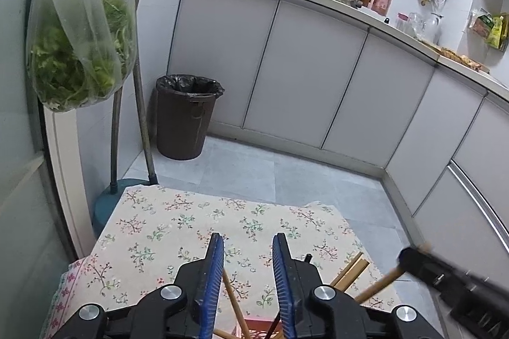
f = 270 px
### The dark bin @ (186, 116) or the white cabinets @ (311, 65): which is more compact in the real world?
the dark bin

### In terms of the image's left and right, which way does the dark bin @ (186, 116) go to reach the white cabinets @ (311, 65)?
right

### From the dark bin @ (186, 116), is the white cabinets @ (311, 65) down or up in the frame?
up

